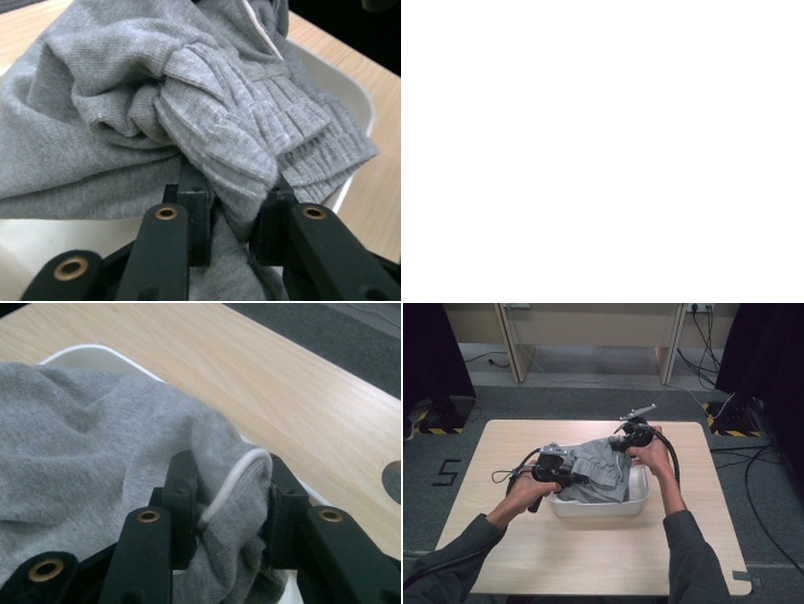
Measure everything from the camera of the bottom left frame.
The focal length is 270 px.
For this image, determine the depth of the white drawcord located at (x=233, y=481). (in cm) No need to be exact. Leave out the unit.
8

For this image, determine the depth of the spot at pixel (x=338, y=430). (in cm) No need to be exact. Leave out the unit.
28

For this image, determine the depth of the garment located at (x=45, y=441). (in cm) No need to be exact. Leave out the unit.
12

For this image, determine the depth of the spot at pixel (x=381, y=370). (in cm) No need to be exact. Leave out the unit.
109

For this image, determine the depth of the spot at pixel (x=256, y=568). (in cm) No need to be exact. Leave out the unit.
9

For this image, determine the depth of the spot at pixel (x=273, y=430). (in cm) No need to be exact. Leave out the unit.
28

